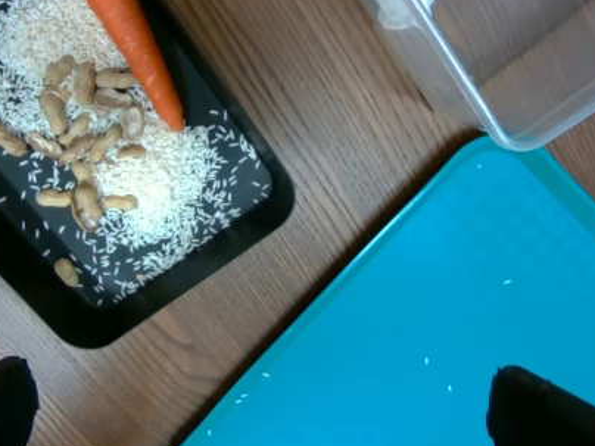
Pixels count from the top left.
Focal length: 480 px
- I'd like the distance from the camera to the point at (311, 12). (in mm) Roughly is fine.
= 315
- The point at (374, 87) is how far from the camera, in mm? Roughly is fine.
= 337
- How far is the point at (94, 398) from where the picture was taken, in mm? Roughly is fine.
= 372
- How far does the point at (575, 114) lie from the point of view of this shot, in mm? Roughly is fine.
= 250
- How far do you reckon the point at (371, 125) is from the point at (94, 398), in mm? Roughly is fine.
= 301
- the depth at the point at (255, 128), in mm? Roughly is fine.
= 324
- Please report the distance between the lens and the point at (317, 109). (in mm) Roughly is fine.
= 335
- From the point at (575, 114), how far is the point at (317, 109), in mm? Roughly is fine.
= 154
